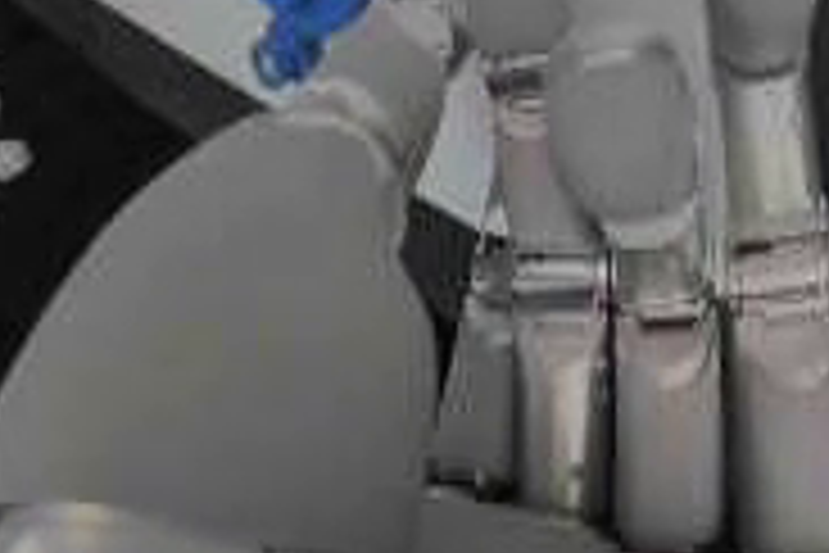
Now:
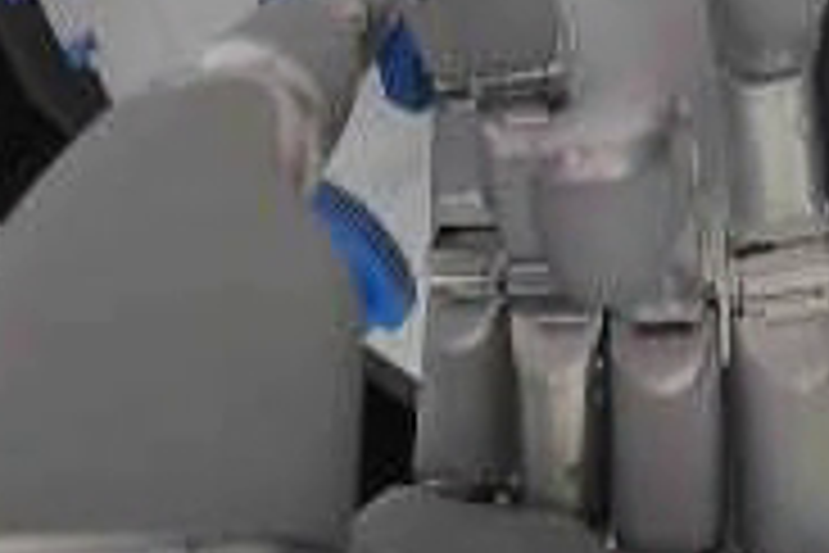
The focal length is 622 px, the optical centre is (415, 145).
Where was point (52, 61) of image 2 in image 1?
out of view
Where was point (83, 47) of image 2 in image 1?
out of view
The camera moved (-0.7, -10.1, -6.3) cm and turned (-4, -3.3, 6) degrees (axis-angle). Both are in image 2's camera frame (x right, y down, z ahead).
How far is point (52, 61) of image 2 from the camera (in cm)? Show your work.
Match in image 1: out of view, so can't triangulate
Depth ≈ 45.0 cm
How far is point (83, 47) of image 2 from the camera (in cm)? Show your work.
Match in image 1: out of view, so can't triangulate
Depth ≈ 28.8 cm
